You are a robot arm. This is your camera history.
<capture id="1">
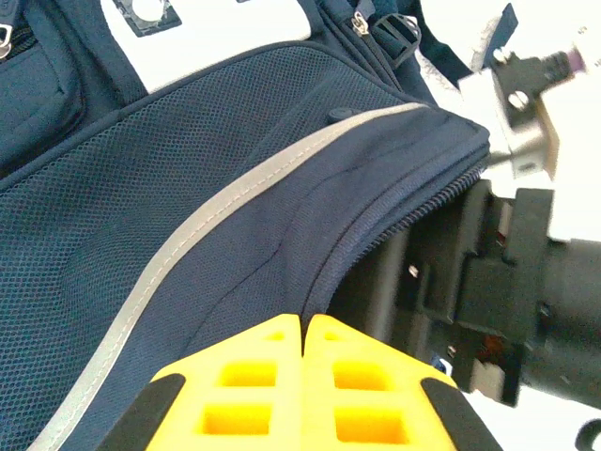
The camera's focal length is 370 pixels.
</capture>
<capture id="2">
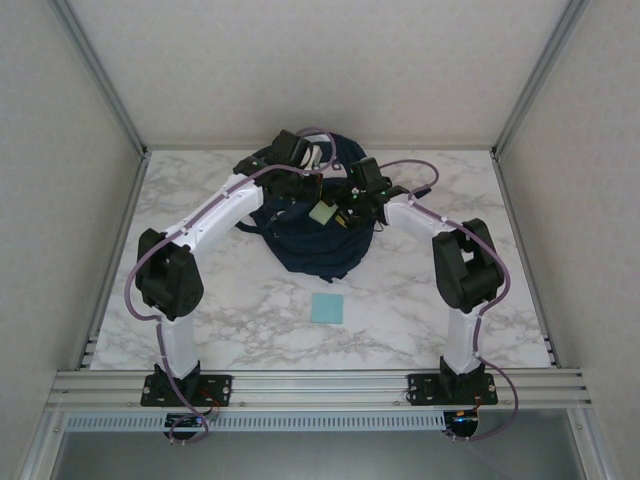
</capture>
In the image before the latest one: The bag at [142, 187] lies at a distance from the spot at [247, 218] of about 2 inches.
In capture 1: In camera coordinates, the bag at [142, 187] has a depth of 6 inches.
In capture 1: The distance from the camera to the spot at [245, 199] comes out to 6 inches.
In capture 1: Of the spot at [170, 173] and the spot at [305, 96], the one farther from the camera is the spot at [305, 96].
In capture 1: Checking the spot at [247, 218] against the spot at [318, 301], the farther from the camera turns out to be the spot at [247, 218].
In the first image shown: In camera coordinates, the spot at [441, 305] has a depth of 4 inches.
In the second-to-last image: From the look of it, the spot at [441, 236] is 4 inches from the camera.
